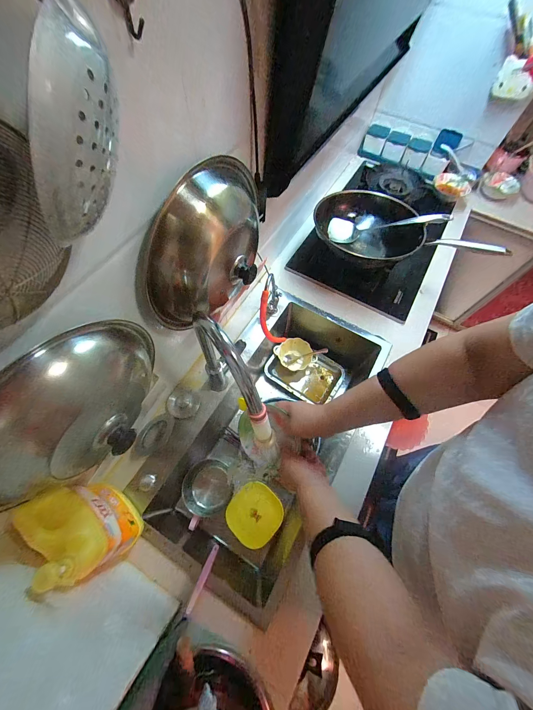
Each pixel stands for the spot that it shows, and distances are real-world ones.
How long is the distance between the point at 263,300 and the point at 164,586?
2.070 feet

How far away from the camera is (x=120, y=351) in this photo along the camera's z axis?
40.7 centimetres

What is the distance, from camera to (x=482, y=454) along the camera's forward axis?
31.0 cm

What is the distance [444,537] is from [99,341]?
1.641 ft

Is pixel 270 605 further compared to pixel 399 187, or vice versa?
pixel 399 187

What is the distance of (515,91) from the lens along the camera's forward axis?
948 millimetres

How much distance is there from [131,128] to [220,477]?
2.542 feet

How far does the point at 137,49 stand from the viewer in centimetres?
27.0

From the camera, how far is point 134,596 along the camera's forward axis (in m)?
0.463

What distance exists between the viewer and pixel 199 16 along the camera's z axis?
35.0 centimetres

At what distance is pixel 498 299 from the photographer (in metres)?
1.453

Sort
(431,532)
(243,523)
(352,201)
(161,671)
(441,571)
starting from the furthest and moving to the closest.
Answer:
1. (352,201)
2. (243,523)
3. (161,671)
4. (431,532)
5. (441,571)

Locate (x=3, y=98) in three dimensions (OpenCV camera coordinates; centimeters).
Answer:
(-20.1, -19.6, 20.3)

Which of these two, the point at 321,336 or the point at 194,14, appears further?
the point at 321,336

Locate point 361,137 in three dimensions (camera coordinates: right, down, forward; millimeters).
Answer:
(434, -995, 1215)

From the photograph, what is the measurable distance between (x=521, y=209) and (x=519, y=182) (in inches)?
5.20

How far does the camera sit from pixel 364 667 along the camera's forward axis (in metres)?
0.257

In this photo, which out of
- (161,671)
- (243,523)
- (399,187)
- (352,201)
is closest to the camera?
(161,671)

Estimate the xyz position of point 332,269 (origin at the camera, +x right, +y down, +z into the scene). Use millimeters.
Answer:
(236, -304, 948)

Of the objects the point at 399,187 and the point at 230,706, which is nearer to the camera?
the point at 230,706

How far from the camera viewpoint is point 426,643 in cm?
26.9

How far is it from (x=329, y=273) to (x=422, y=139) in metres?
0.873

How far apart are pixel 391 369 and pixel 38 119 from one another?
0.474m
